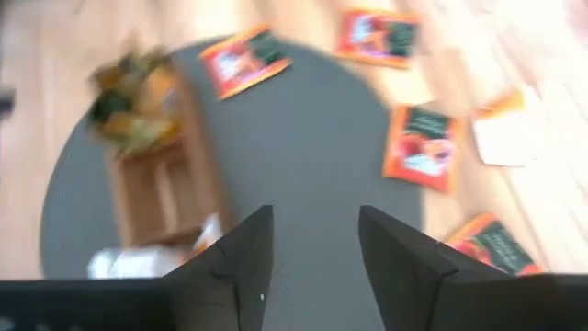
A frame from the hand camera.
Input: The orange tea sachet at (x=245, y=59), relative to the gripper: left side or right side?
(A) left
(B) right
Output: (A) left
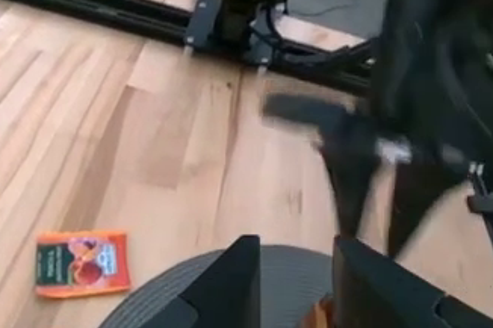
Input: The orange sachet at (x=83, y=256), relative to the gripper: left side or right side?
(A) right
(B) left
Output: (B) left
